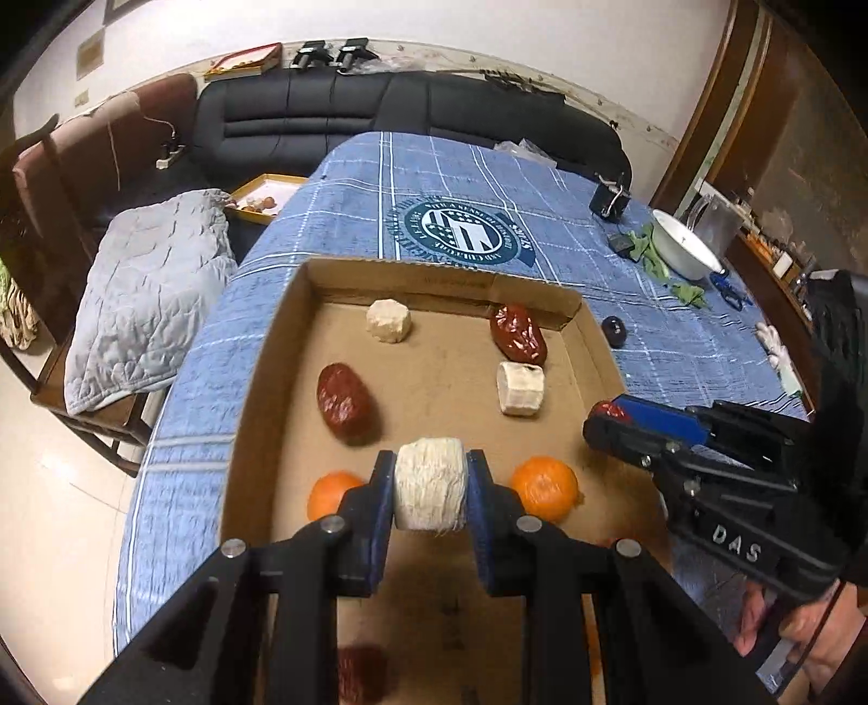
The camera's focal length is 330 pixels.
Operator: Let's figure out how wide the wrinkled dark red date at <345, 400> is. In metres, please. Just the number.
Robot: 0.025
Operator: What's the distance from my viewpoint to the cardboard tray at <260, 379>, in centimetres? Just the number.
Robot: 14.3
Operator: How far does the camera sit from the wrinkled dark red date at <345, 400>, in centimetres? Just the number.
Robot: 15.3
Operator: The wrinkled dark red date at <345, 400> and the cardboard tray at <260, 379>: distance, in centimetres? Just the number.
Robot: 4.2
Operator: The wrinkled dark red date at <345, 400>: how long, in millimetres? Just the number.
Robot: 39
